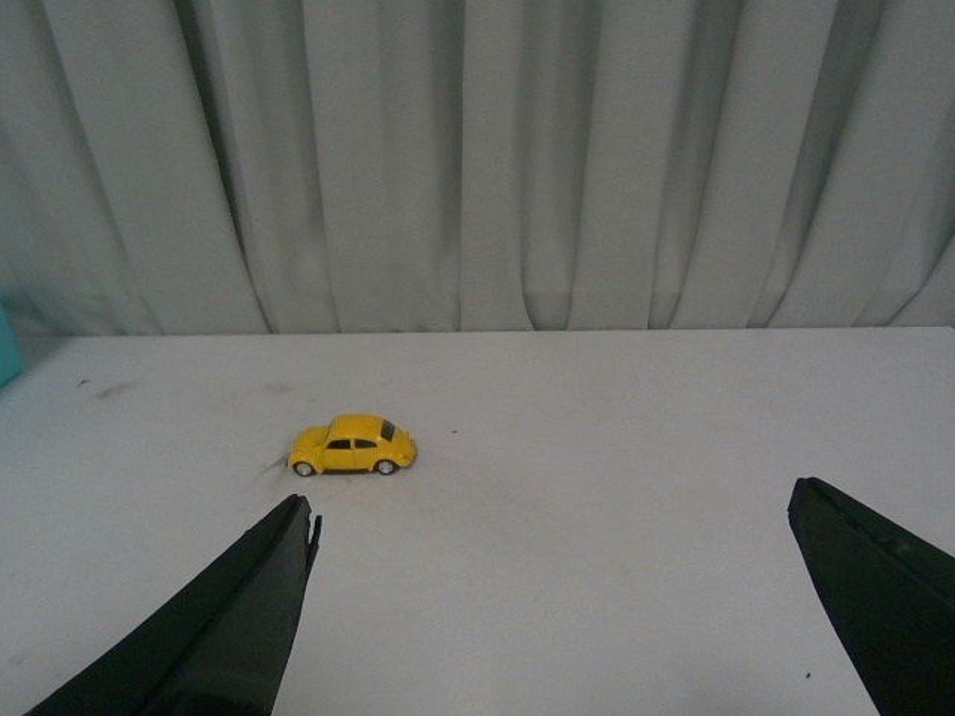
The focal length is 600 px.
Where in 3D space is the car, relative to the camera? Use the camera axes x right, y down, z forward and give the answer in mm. [-96, 62, 469]
